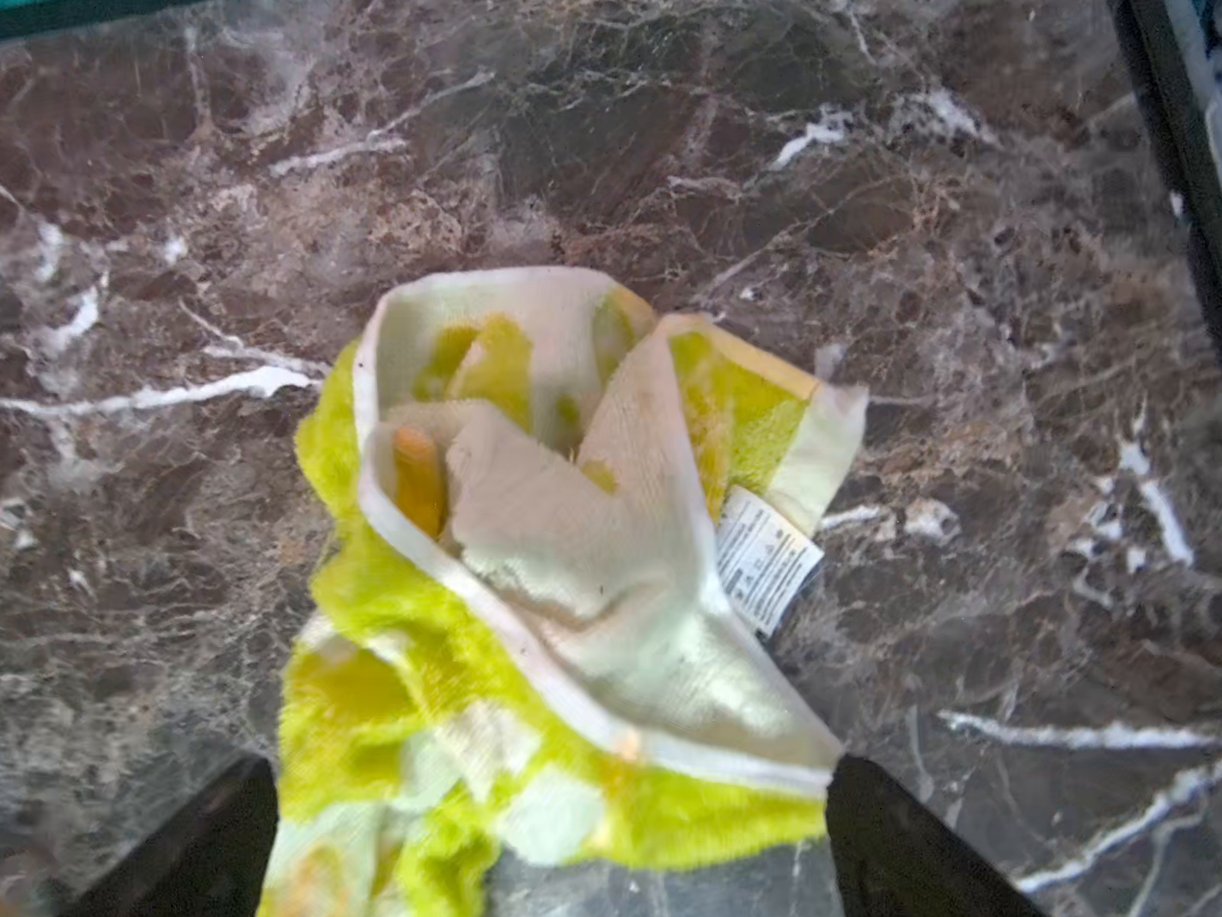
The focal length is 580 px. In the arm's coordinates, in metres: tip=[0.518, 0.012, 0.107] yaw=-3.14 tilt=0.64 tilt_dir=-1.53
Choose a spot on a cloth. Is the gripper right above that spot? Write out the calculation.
Cloth: at (540, 696)
Where the gripper would land: (554, 720)
Offset right in the image: about -0.003 m
Offset up in the image: about 0.005 m
Image right, in the arm's axes = (cos(yaw), sin(yaw)) = (cos(-3.14), sin(-3.14)) = (-1.000, -0.002)
Image up, in the arm's axes = (-sin(yaw), cos(yaw)) = (0.002, -1.000)
Move = offset right * image right + offset up * image up = -0.003 * (-1.000, -0.002) + 0.005 * (0.002, -1.000) = (0.003, -0.005) m
New position = tip + move = (0.518, 0.012) + (0.003, -0.005) = (0.521, 0.007) m
Distance to move = sqrt(0.003^2 + (-0.005)^2) = 0.006 m
Lined up (within 0.02 m)? 0.006 < 0.02, so yes
